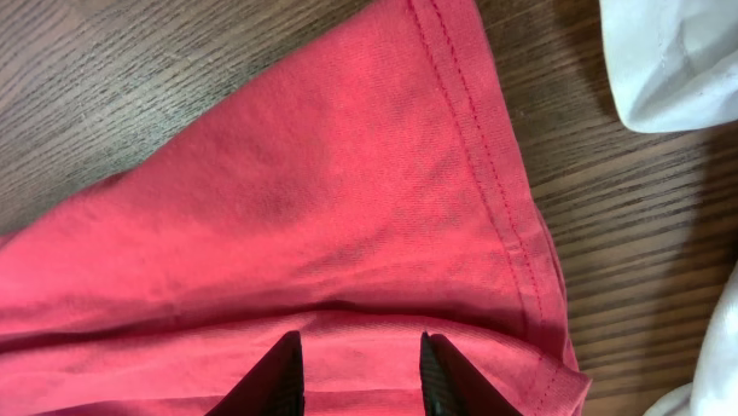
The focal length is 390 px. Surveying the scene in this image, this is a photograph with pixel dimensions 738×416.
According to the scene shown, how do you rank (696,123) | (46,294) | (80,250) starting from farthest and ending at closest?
(46,294)
(80,250)
(696,123)

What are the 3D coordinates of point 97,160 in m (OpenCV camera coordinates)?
(-0.119, -0.021, 0.170)

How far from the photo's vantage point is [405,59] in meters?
0.122

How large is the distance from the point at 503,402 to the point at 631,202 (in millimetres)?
105

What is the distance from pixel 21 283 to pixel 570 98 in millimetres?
262

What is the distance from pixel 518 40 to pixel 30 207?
228 mm

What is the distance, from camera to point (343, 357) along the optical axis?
0.575ft

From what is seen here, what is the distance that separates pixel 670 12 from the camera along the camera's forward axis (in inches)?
4.12

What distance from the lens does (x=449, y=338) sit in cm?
15.6

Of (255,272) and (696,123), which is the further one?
(255,272)

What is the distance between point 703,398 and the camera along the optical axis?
13.9cm

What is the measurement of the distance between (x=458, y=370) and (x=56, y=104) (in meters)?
0.188

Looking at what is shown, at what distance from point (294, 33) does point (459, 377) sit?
117 mm

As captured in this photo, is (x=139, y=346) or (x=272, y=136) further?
(x=139, y=346)

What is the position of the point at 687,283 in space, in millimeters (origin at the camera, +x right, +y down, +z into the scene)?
(116, 28, 141)

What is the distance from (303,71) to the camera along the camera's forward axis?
0.422ft

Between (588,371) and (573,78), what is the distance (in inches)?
4.83

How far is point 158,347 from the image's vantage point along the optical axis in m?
0.192

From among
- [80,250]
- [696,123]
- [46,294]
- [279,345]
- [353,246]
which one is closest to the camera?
[279,345]

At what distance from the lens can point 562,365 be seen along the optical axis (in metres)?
0.150

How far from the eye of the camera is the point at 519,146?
0.437 feet

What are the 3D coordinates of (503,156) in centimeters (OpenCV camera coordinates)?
(4.4, -1.7, 12.9)

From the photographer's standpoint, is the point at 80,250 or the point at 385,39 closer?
the point at 385,39
